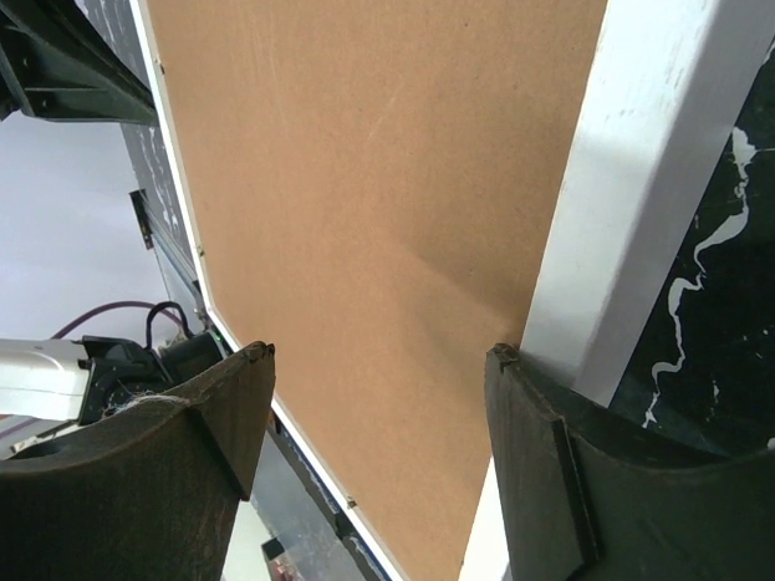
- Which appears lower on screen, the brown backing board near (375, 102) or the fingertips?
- In the shot, the fingertips appear lower than the brown backing board near (375, 102).
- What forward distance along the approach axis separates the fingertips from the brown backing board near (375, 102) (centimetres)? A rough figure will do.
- 7 centimetres in the pointing direction.
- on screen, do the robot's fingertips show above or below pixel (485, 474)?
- In the photo, the robot's fingertips are above pixel (485, 474).
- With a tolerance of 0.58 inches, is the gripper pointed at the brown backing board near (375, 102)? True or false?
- False.
